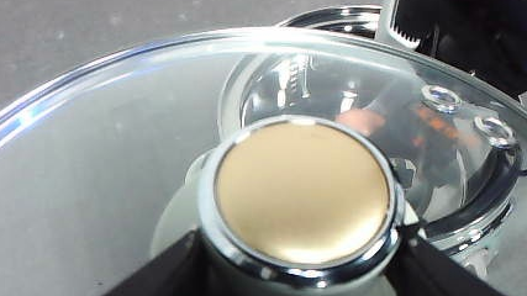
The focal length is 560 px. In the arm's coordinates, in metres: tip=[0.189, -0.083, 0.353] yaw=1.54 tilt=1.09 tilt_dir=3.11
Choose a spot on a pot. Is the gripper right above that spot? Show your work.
Pot: at (390, 131)
Where the gripper would land: (300, 243)
Error right in the picture: about 0.035 m
Error up in the picture: about 0.075 m
Picture right, in the arm's axes = (cos(yaw), sin(yaw)) = (cos(1.54), sin(1.54)) = (0.031, 1.000)
Picture up, in the arm's axes = (-sin(yaw), cos(yaw)) = (-1.000, 0.031)
Move = error right * picture right + error up * picture up = 0.035 * (0.031, 1.000) + 0.075 * (-1.000, 0.031) = (-0.074, 0.037) m
New position = tip + move = (0.189, -0.083) + (-0.074, 0.037) = (0.115, -0.046) m
Distance to move = sqrt((-0.074)^2 + 0.037^2) = 0.083 m
Lined up (within 0.02 m)? 0.083 >= 0.02, so no
